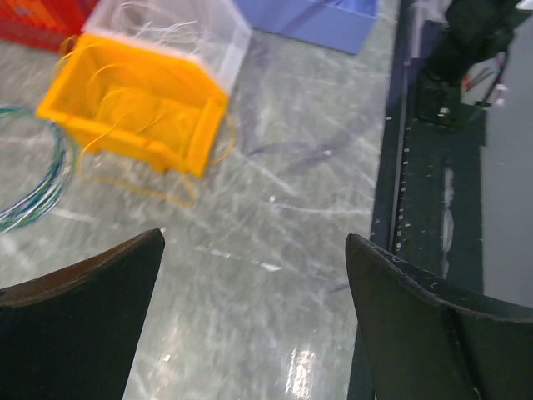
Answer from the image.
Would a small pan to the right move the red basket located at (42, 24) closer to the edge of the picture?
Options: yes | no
yes
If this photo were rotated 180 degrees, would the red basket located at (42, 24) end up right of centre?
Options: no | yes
yes
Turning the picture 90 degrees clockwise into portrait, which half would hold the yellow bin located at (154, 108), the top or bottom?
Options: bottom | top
top
